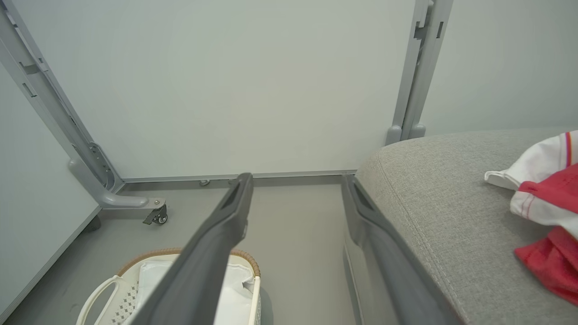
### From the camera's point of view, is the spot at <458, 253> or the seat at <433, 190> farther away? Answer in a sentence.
Of the two, the seat at <433, 190> and the spot at <458, 253>, the farther is the seat at <433, 190>.

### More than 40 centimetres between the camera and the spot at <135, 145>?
yep

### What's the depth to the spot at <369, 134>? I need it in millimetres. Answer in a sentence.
The spot at <369, 134> has a depth from the camera of 654 millimetres.

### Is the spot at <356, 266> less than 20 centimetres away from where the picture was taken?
nope

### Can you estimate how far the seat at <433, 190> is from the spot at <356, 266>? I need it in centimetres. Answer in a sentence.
The direct distance between the spot at <356, 266> and the seat at <433, 190> works out to 19.3 centimetres.

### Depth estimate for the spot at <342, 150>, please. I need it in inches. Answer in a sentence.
Relative to the camera, the spot at <342, 150> sits at a depth of 27.2 inches.

